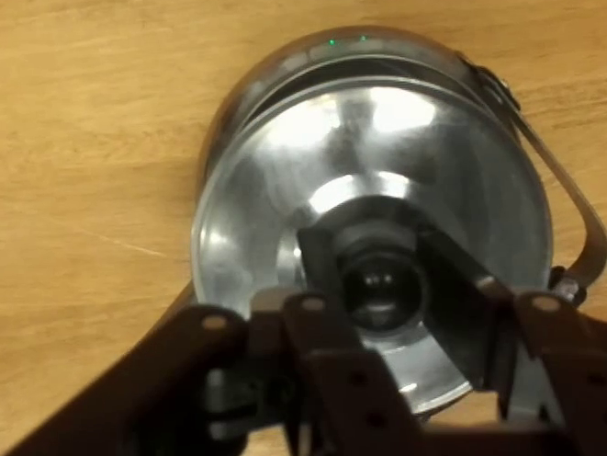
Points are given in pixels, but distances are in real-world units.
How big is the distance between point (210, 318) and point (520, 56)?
0.204 m

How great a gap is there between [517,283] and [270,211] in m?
0.068

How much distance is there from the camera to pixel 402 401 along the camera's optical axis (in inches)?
3.71

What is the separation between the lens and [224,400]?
116 millimetres

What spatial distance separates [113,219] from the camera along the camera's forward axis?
28.7 cm

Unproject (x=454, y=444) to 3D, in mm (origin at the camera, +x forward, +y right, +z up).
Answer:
(95, 20, -30)

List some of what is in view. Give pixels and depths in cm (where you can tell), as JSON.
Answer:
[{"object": "lid", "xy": [253, 200], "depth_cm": 17.5}, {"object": "teapot", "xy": [241, 89]}]

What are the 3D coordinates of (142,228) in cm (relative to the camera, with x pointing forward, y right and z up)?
(28.9, -7.0, 0.0)

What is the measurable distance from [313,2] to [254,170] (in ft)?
0.395

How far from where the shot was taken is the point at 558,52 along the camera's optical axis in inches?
10.78

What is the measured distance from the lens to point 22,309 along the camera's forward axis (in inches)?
11.72

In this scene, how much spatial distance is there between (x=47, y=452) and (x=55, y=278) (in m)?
0.221

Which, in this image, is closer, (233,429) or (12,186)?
(233,429)

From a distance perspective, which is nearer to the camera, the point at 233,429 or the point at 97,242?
the point at 233,429

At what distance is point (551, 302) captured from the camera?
132mm

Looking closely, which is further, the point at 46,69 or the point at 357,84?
the point at 46,69

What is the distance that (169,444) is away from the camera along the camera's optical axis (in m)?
0.102

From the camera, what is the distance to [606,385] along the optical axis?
0.326 ft
